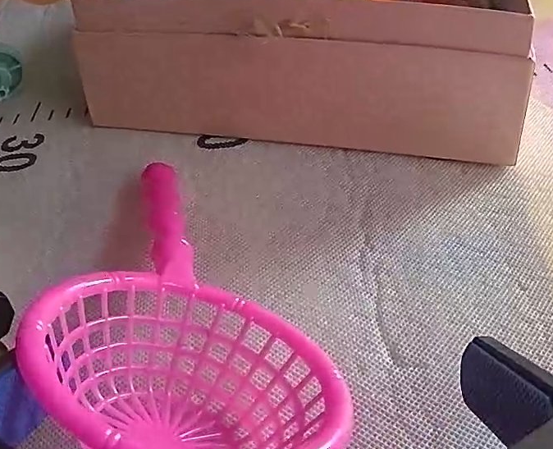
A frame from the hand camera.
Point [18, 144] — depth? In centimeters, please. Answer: Roughly 28.6 cm from the viewpoint.
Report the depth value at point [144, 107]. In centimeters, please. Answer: Roughly 27.6 cm from the viewpoint.
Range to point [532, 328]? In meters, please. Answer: Depth: 0.185 m.
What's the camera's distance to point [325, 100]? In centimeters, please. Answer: Its depth is about 25.0 cm.
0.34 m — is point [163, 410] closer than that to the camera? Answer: yes
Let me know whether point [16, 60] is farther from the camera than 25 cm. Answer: yes
